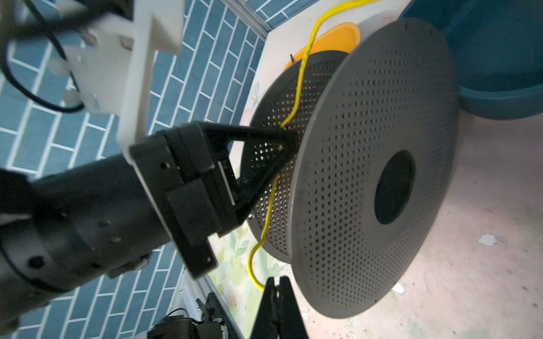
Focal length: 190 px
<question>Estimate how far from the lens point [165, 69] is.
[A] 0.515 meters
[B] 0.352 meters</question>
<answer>A</answer>
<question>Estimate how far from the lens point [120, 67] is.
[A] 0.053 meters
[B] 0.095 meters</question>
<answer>B</answer>
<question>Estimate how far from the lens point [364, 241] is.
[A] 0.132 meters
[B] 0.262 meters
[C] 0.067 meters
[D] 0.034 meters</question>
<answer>A</answer>
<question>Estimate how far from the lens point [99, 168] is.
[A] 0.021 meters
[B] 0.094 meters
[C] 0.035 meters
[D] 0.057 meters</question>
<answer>B</answer>
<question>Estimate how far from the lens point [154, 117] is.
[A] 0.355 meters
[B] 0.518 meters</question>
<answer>B</answer>
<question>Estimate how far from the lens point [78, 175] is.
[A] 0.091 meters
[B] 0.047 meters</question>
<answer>A</answer>
